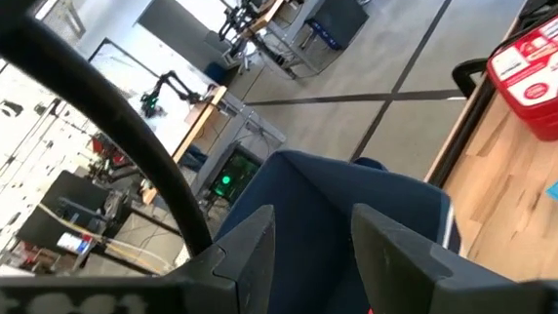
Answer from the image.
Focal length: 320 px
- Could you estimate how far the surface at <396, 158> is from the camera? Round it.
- Close to 75 in.
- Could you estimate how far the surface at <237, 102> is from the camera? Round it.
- Close to 121 in.
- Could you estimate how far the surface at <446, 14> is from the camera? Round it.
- Close to 93 in.
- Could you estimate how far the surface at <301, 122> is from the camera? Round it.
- Close to 127 in.
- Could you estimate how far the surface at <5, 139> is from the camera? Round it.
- Close to 140 in.
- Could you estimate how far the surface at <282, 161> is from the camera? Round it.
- Close to 18 in.
